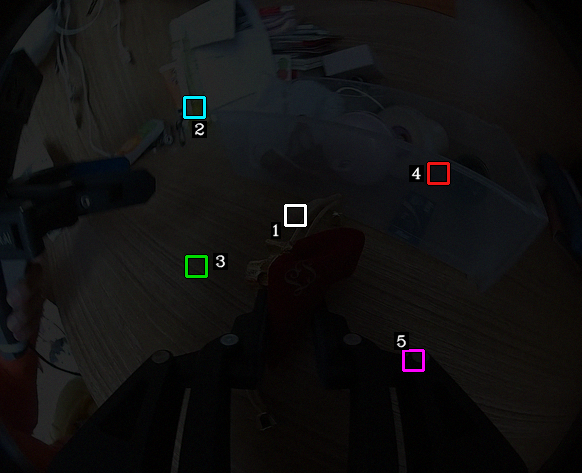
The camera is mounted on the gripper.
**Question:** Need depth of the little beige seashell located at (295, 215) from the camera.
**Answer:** 0.168 metres

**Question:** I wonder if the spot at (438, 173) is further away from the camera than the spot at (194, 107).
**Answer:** No

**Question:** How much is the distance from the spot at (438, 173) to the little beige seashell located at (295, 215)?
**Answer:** 0.106 metres

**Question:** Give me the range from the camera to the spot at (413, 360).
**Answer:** 0.062 metres

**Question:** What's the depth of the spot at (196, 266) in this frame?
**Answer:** 0.161 metres

